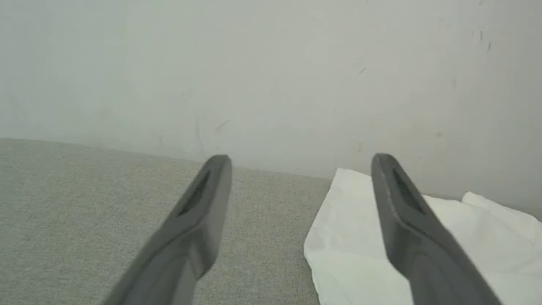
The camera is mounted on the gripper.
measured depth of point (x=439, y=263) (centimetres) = 6.8
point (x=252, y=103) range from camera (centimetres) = 55.9
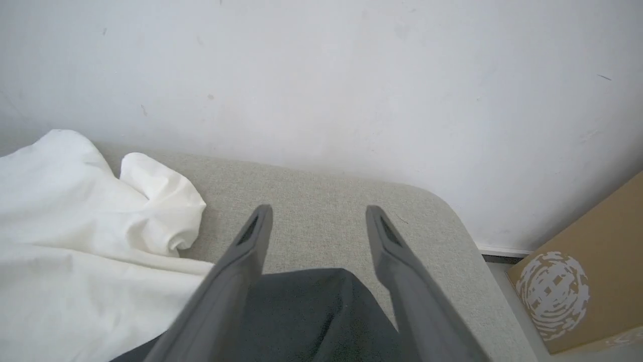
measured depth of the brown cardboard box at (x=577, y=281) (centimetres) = 56.0
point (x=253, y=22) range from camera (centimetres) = 34.9
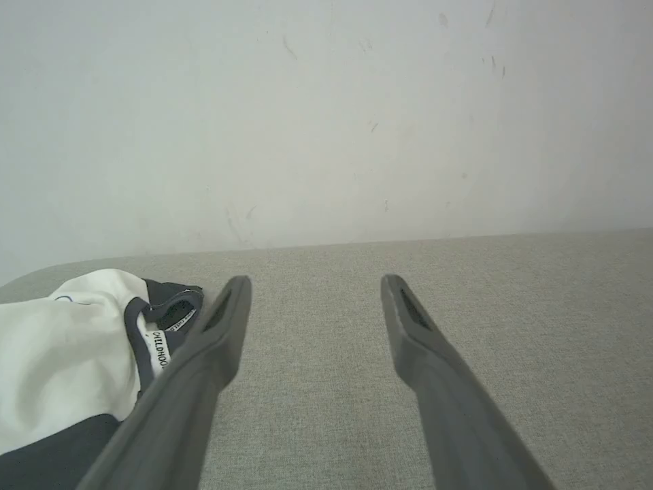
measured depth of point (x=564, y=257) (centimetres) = 39.4
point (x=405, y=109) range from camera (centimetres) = 47.4
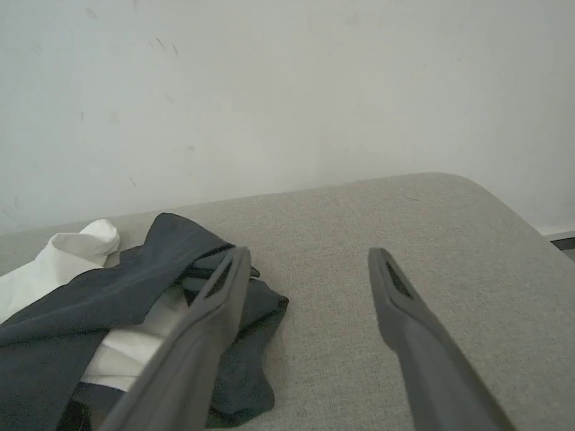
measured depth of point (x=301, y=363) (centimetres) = 23.1
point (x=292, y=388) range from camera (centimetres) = 21.9
